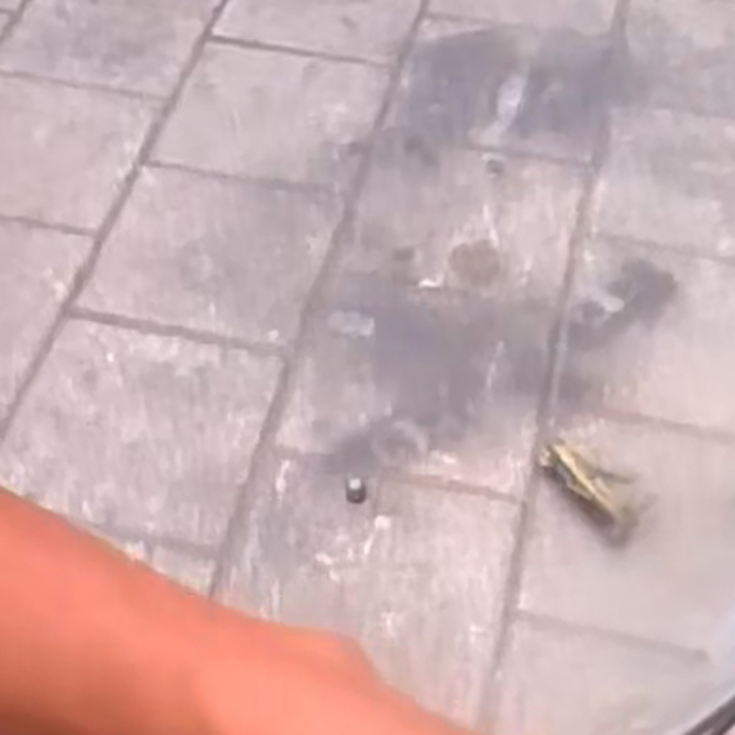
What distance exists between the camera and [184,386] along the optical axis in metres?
1.229

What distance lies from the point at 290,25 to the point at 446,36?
196mm

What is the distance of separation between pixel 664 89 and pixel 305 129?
42.8cm

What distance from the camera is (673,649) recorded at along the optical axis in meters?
1.069

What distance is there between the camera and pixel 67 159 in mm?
1434

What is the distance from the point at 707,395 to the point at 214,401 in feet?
1.536

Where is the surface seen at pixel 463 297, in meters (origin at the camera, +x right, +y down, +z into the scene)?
(0.099, -0.071, 1.352)

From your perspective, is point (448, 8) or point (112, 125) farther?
point (448, 8)

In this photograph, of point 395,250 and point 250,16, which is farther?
point 250,16

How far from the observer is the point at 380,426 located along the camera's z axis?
1.212m

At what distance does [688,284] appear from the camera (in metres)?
1.342

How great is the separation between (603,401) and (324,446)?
27.2 cm

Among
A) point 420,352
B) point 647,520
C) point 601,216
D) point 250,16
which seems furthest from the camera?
point 250,16

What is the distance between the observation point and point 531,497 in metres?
1.156

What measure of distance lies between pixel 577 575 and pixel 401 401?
0.805 ft

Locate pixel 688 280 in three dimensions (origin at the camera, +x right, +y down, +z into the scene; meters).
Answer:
(0.326, -0.086, 1.344)

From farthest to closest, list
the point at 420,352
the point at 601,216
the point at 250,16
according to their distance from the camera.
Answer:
the point at 250,16, the point at 601,216, the point at 420,352

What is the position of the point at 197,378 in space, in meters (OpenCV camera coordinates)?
(-0.166, 0.011, 1.239)

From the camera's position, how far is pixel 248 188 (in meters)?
1.432

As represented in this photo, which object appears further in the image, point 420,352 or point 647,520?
point 420,352

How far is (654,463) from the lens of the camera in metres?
1.201

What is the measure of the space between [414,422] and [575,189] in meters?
0.383

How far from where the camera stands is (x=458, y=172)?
1.461 meters
